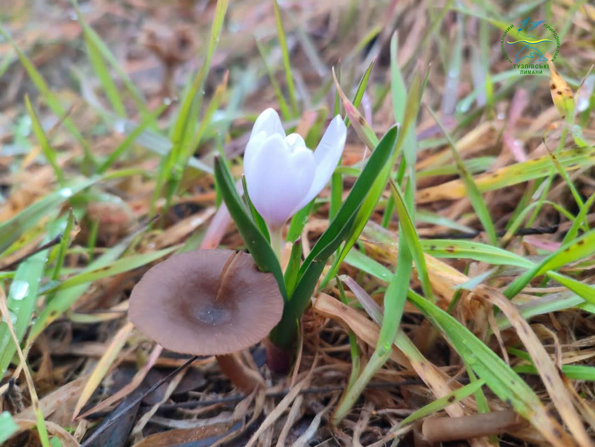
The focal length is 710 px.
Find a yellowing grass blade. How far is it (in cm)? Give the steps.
Position in the image: (103, 366)
Endpoints: (72, 419), (130, 322)
Apparent span = sqrt((130 - 72)**2 + (419 - 322)**2) = 113 px
True span ~ 2.9 cm
Distance = focal length * true span / apparent span = 710 * 2.9 / 113 = 18.2 cm
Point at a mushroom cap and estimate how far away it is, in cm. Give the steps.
Position in the image: (206, 303)
Endpoints: (130, 305), (282, 300)
Apparent span = sqrt((282 - 130)**2 + (305 - 300)**2) = 152 px
True span ~ 3.3 cm
Distance = focal length * true span / apparent span = 710 * 3.3 / 152 = 15.4 cm
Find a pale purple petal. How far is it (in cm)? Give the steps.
Position in the image: (325, 159)
Endpoints: (296, 211), (342, 119)
Apparent span = sqrt((342 - 296)**2 + (211 - 119)**2) = 103 px
True span ~ 2.3 cm
Distance = focal length * true span / apparent span = 710 * 2.3 / 103 = 15.9 cm
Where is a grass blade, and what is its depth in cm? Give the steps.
Position in the image: (470, 187)
Endpoints: (428, 107), (496, 243)
Apparent span = sqrt((496 - 428)**2 + (243 - 107)**2) = 152 px
True span ~ 4.3 cm
Distance = focal length * true span / apparent span = 710 * 4.3 / 152 = 20.1 cm
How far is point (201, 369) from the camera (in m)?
0.190
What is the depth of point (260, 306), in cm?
15.3
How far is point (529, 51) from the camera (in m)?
0.262
